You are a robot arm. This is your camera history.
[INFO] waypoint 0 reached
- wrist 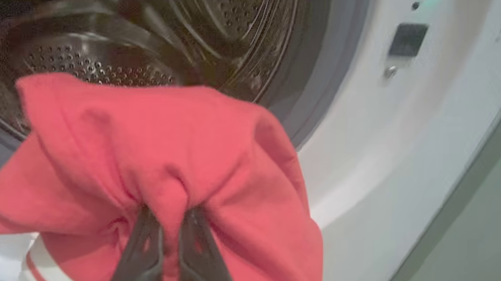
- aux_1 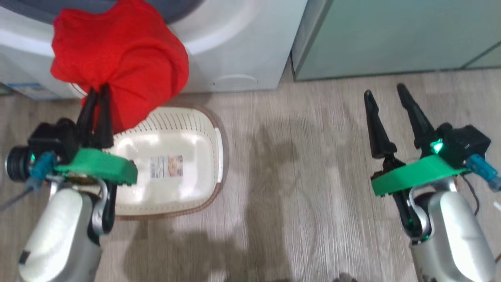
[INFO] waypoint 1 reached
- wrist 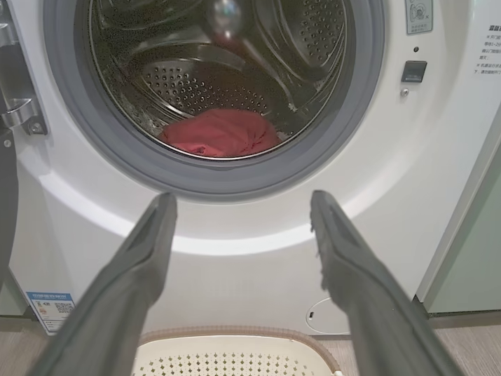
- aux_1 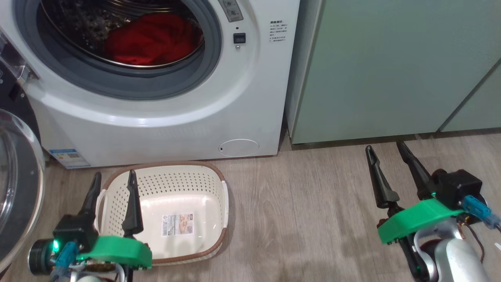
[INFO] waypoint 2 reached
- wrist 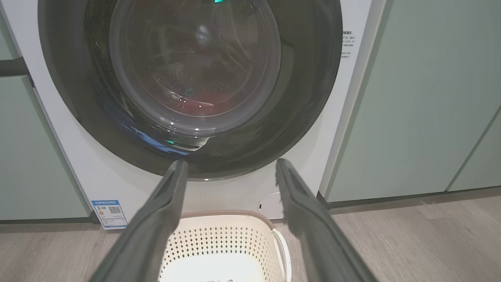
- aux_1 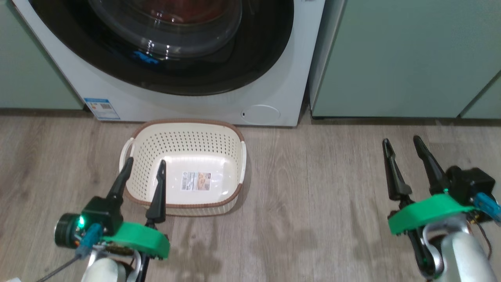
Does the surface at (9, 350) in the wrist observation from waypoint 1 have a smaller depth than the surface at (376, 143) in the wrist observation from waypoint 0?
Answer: no
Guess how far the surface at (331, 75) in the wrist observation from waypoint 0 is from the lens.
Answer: 10.2 inches
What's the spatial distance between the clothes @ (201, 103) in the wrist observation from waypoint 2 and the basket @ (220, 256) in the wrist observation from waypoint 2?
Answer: 15.7 inches
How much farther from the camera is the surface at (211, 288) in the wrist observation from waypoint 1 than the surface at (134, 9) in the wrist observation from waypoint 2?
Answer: 6.6 inches
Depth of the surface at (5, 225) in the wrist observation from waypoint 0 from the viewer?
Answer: 3.7 inches
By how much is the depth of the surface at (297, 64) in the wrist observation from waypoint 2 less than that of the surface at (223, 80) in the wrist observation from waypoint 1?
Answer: 11.4 inches
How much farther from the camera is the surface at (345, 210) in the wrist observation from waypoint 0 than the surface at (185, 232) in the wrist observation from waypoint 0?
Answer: 9.4 inches
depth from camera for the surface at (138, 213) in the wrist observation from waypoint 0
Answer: 3.5 inches
